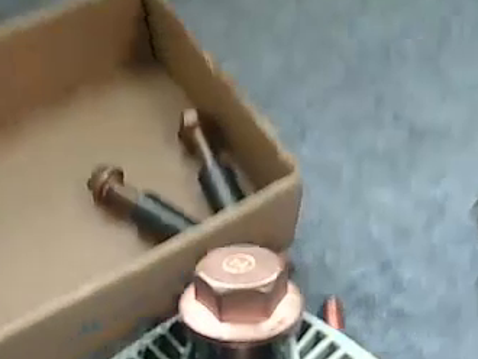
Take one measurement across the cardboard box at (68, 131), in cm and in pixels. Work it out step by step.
True size ≈ 15.6 cm
Opposite edges: (19, 19), (149, 317)
Apparent size = √((149 − 19)² + (317 − 19)²) = 325 px
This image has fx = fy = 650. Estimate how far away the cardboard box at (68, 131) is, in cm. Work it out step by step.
Distance from the camera = focal length × true size / apparent size = 650 × 15.6 / 325 = 31.2 cm
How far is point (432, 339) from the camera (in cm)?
29.7
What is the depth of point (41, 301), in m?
0.30
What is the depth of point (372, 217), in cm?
32.8
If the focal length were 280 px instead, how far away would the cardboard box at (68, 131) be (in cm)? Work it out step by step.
Distance from the camera = focal length × true size / apparent size = 280 × 15.6 / 325 = 13.4 cm
